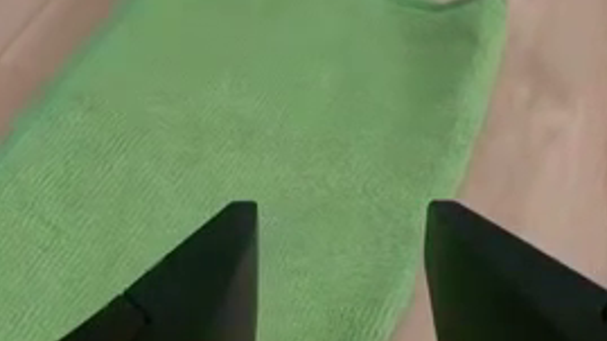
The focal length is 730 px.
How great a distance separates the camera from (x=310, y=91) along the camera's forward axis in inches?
11.75

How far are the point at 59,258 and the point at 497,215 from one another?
0.522 feet

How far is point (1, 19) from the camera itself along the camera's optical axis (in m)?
0.292

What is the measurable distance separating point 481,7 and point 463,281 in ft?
0.887

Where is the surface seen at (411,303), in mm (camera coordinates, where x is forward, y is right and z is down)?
(256, 37, 45)

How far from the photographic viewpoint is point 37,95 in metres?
0.274

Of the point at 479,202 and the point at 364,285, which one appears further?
the point at 479,202

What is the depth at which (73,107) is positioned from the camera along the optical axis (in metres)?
0.273

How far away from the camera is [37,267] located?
236 mm

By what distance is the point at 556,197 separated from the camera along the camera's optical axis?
29.3 cm

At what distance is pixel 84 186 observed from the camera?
0.837ft

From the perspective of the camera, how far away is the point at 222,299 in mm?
75

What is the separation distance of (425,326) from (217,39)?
0.142 metres

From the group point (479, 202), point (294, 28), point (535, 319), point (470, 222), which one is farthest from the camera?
point (294, 28)

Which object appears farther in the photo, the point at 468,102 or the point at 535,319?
the point at 468,102

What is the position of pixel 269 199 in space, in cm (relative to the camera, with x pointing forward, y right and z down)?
(26.6, -1.2, 1.0)

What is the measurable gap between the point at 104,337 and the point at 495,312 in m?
0.042

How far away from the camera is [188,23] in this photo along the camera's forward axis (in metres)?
0.308

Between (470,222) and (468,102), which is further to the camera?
(468,102)

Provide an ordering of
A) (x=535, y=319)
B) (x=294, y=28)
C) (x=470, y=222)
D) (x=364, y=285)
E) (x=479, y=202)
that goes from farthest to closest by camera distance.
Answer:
(x=294, y=28) → (x=479, y=202) → (x=364, y=285) → (x=470, y=222) → (x=535, y=319)

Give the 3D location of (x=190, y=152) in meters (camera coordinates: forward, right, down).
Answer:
(0.272, -0.042, -0.007)

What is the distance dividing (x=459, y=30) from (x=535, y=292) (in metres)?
0.267

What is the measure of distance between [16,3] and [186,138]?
98mm
